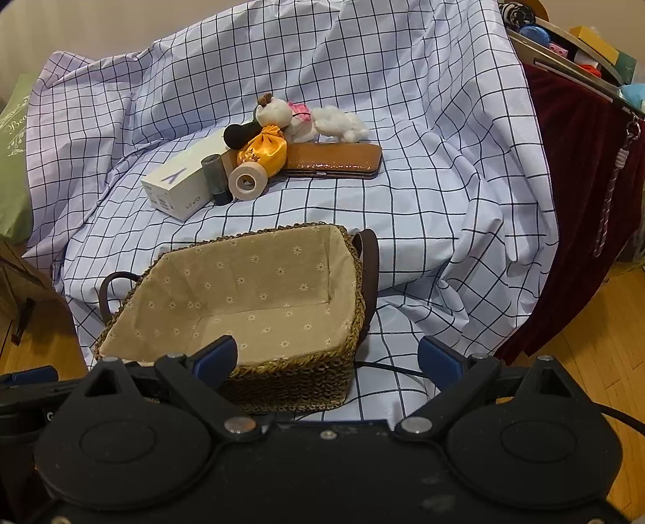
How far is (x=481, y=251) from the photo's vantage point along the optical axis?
0.337 metres

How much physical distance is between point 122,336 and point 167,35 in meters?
0.663

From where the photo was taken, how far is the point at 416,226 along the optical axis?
1.141ft

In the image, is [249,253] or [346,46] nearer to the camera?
[249,253]

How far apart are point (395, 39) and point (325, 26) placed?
0.482 ft

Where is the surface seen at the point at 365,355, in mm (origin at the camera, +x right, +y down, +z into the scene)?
(35, 90, 286)

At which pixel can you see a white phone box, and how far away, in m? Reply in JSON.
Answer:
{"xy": [182, 185], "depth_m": 0.359}

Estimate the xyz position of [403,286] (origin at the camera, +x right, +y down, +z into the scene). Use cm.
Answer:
(8.9, 2.7, 35.9)

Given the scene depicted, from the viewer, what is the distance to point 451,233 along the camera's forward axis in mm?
336

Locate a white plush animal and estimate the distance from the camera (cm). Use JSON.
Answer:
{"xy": [276, 115], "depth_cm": 41.3}

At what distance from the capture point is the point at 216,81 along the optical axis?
53.6cm

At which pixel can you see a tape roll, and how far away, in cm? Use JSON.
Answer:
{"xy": [248, 181], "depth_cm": 39.1}

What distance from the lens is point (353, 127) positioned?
0.458 metres

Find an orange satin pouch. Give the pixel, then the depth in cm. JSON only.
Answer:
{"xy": [264, 149], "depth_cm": 38.9}

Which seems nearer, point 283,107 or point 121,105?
point 283,107

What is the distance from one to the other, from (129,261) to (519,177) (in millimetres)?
534

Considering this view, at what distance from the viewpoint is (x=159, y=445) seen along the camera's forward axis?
45mm

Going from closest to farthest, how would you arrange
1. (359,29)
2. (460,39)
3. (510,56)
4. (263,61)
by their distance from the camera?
(510,56) → (460,39) → (359,29) → (263,61)

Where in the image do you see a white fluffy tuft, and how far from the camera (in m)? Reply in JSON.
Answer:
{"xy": [343, 123], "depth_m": 0.442}

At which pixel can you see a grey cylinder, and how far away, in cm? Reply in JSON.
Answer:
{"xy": [216, 179], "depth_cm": 37.5}

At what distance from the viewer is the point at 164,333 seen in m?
0.296

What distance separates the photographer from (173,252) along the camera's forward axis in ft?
1.114

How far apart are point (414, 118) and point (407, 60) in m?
0.128
